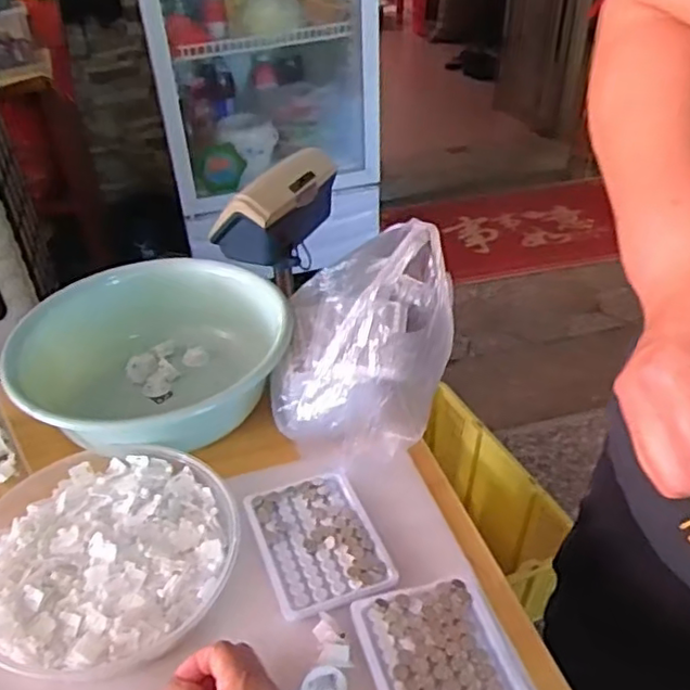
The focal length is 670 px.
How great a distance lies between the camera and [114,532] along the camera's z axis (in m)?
0.557

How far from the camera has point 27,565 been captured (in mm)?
541

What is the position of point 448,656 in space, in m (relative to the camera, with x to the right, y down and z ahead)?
(0.073, 0.223, 0.477)

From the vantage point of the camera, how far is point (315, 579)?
540mm

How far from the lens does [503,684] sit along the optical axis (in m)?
0.463

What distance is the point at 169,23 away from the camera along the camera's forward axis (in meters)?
1.681

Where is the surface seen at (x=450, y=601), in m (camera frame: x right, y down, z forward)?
(0.080, 0.197, 0.514)

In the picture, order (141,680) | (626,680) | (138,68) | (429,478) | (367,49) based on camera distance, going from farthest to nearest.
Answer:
(138,68), (367,49), (626,680), (429,478), (141,680)

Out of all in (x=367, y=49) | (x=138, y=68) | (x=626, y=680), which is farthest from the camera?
(x=138, y=68)

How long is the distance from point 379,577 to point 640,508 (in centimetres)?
20.1

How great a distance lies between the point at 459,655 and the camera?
478 mm

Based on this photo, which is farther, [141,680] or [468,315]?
[468,315]

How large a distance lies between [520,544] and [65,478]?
3.158 feet

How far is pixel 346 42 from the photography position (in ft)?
6.138

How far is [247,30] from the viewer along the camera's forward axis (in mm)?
1734

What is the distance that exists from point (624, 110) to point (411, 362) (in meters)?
0.232

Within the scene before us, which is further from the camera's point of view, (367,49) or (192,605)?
(367,49)

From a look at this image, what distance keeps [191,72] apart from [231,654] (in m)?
1.833

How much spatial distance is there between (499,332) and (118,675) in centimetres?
172.7

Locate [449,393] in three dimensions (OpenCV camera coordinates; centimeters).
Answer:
(21.8, 10.4, 144.6)

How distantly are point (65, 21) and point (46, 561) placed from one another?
171.4 centimetres

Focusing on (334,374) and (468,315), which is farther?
(468,315)

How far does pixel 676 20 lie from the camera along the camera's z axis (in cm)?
43.9
